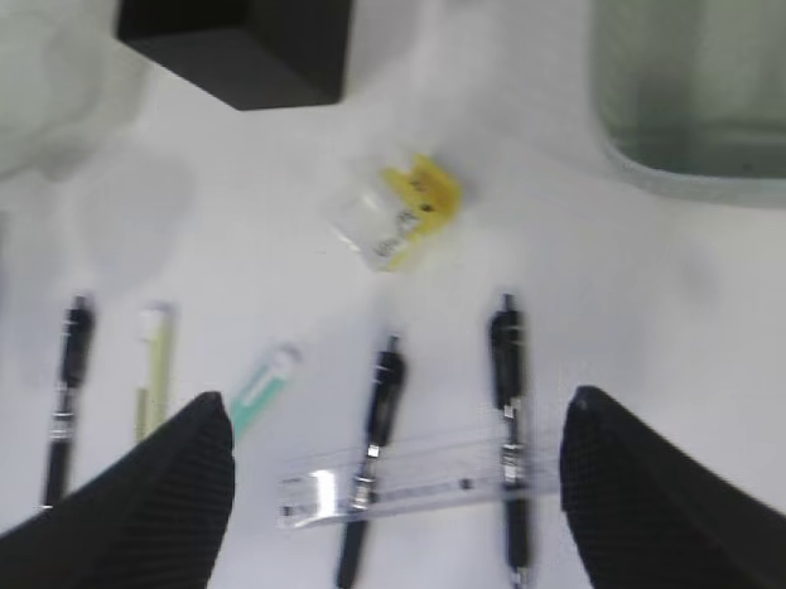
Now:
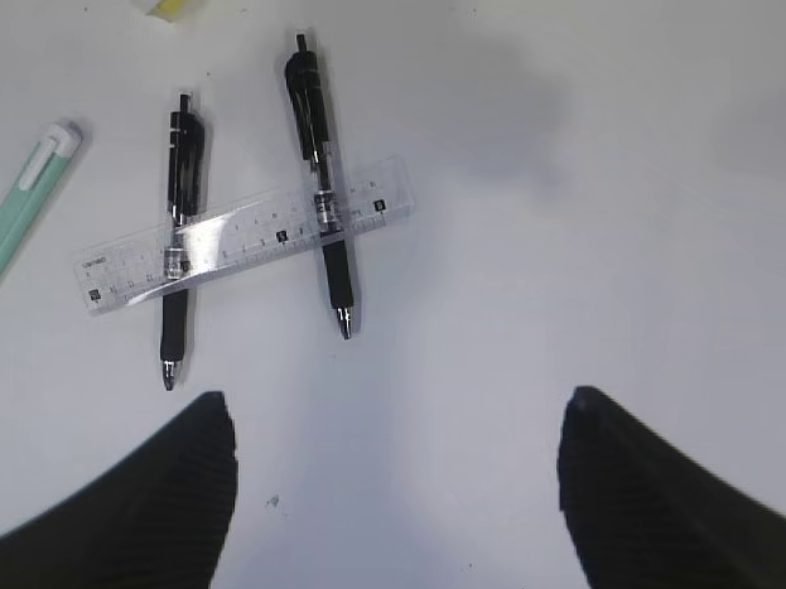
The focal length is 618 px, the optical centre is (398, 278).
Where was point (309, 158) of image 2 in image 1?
[500, 409]
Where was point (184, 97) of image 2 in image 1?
[393, 338]
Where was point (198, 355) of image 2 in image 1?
[370, 586]
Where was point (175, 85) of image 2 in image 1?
[387, 326]
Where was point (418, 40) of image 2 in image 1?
[620, 311]
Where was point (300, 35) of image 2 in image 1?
[507, 295]
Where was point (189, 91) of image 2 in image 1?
[398, 333]
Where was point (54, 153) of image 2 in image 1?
[274, 377]
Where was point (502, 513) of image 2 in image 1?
out of view
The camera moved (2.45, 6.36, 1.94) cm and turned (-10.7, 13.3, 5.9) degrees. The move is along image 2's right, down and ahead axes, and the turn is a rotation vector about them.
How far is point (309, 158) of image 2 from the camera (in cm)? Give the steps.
In image 1: (500, 409)
Lens distortion: small
Corrected for the turn = (500, 409) rotated by (10.7, -13.3, -5.9) degrees = (361, 287)
Shift in y = 287 - 158 = 129 px
Pixels from centre = 287 - 278 = 9 px
Depth = (focal length * move down - pixels from centre * move ahead) / shift = (618 * 6.36 - 9 * 1.94) / 129 = (3930.48 - 17.46) / 129 = 3913.02 / 129 = 30.3 cm
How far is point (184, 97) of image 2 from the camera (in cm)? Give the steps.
In image 1: (393, 338)
Lens distortion: small
Corrected for the turn = (393, 338) rotated by (10.7, -13.3, -5.9) degrees = (247, 230)
Shift in y = 230 - 97 = 133 px
Pixels from centre = 230 - 278 = -48 px
Depth = (focal length * move down - pixels from centre * move ahead) / shift = (618 * 6.36 - (-48) * 1.94) / 133 = (3930.48 - (-93.12)) / 133 = 4023.6 / 133 = 30.3 cm
